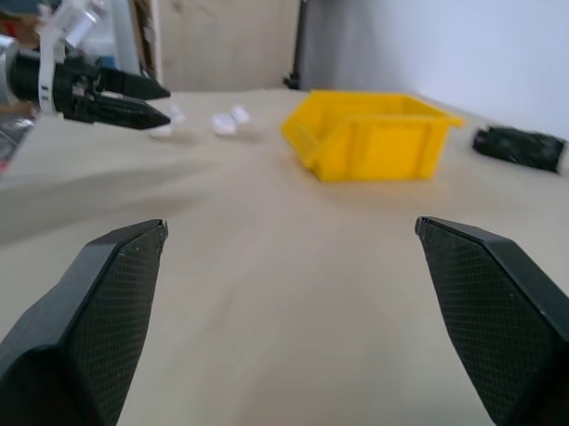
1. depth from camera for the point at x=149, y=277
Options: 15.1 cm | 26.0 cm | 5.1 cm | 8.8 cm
8.8 cm
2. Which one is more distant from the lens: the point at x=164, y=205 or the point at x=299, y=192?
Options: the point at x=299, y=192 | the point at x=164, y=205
the point at x=299, y=192
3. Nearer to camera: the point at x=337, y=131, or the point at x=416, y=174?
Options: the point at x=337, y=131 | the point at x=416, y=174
the point at x=337, y=131
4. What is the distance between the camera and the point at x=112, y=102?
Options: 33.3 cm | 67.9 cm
33.3 cm
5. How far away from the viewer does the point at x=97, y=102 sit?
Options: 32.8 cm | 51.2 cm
32.8 cm
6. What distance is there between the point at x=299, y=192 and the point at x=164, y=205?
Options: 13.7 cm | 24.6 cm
13.7 cm
